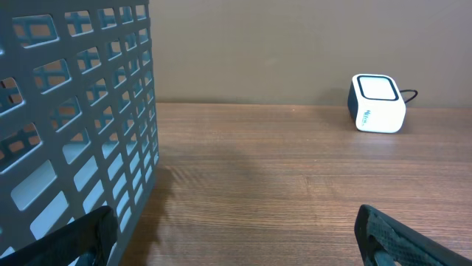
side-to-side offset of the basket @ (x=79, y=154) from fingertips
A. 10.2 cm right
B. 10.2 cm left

B.

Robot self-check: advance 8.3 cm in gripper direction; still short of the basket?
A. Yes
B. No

B.

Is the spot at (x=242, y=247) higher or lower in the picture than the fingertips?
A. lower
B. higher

A.

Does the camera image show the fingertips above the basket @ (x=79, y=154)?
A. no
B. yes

A.

